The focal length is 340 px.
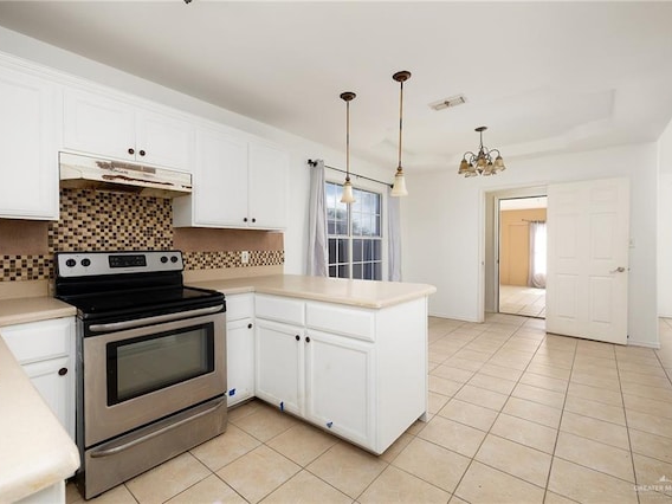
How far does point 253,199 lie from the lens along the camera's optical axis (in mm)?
2871

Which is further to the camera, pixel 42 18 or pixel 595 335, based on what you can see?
pixel 595 335

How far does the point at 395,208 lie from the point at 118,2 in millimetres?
4265

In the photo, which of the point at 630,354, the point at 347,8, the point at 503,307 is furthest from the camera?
the point at 503,307

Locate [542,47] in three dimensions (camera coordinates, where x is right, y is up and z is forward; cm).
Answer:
(129, 128, 219)

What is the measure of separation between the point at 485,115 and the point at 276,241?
2.50m

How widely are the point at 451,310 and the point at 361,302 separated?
412cm

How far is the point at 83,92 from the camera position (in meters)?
1.89

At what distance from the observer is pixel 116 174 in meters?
1.97

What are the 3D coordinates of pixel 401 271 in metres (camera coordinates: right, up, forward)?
(1.09, -0.33, 5.76)

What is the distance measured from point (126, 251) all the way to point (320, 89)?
6.15 ft

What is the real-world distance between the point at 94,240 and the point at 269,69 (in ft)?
5.47

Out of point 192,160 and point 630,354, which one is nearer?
point 192,160

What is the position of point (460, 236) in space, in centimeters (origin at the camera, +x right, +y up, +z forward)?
(195, 25, 545)

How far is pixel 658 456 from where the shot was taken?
6.71 ft

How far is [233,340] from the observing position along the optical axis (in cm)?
241

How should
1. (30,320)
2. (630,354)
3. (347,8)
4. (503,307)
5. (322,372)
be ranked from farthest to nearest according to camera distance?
(503,307) → (630,354) → (322,372) → (347,8) → (30,320)

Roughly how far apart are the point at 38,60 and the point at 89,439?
7.22 feet

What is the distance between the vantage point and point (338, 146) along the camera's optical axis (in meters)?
4.17

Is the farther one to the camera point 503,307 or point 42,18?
point 503,307

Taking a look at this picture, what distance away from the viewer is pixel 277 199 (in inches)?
122

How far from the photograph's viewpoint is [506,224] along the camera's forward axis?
10158 millimetres

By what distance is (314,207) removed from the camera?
3798 mm
